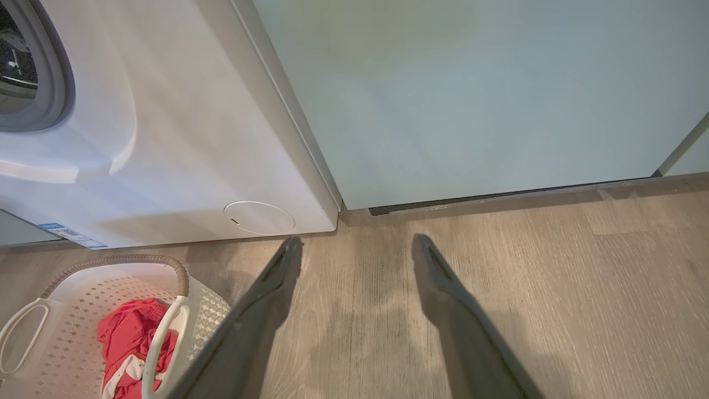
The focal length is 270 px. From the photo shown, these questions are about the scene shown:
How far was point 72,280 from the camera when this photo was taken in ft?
1.318

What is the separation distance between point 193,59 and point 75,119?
0.689ft

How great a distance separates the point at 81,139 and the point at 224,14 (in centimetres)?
27.9

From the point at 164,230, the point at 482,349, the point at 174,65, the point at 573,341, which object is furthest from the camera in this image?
the point at 164,230

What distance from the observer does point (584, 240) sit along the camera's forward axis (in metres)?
0.391

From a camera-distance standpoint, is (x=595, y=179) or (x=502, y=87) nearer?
(x=502, y=87)

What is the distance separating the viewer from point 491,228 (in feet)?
1.423

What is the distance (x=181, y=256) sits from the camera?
1.832 feet

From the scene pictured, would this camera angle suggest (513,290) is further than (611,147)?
Yes

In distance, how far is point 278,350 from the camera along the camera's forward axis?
40.3 cm

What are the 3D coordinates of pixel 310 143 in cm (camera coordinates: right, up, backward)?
(-4.9, 6.7, -30.7)

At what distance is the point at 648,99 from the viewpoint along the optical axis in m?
0.237

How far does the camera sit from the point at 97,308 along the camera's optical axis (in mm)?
440

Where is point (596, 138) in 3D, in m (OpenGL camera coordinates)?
(0.262, 0.069, -0.281)

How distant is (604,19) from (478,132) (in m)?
0.125

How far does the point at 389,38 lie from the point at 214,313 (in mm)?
408

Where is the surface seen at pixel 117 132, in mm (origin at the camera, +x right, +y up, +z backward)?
(-277, 82, -305)

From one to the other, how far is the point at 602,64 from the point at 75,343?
76.6 cm

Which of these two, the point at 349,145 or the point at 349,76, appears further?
the point at 349,145

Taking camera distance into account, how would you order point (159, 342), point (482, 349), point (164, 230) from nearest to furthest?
point (482, 349) → point (159, 342) → point (164, 230)

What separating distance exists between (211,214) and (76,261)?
52.1cm

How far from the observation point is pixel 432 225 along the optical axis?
46.0 centimetres

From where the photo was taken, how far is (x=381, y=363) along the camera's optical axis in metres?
0.360
